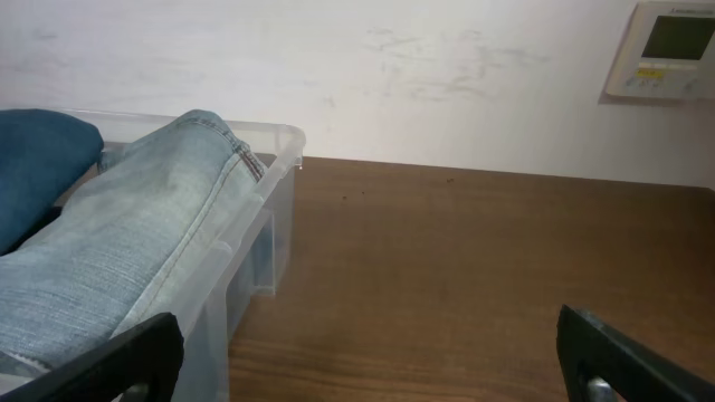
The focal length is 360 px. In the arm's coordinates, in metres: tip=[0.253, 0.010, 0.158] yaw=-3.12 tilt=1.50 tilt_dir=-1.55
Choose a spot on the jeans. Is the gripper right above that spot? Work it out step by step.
Jeans: at (95, 275)
Where the gripper would land: below the image
Offset right in the image ≈ -0.129 m
Offset up in the image ≈ 0.073 m
Image right, in the arm's axes = (cos(yaw), sin(yaw)) = (cos(-3.12), sin(-3.12)) = (-1.000, -0.022)
Image up, in the arm's axes = (-sin(yaw), cos(yaw)) = (0.022, -1.000)
Move = offset right × image right + offset up × image up = -0.129 × (-1.000, -0.022) + 0.073 × (0.022, -1.000) = (0.131, -0.070) m
Target = tip + move = (0.253, 0.010) + (0.131, -0.070) = (0.384, -0.060) m
Length of the move = √(0.131² + (-0.070)²) = 0.149 m
Lined up (within 0.02 m)? 0.149 ≥ 0.02, so no
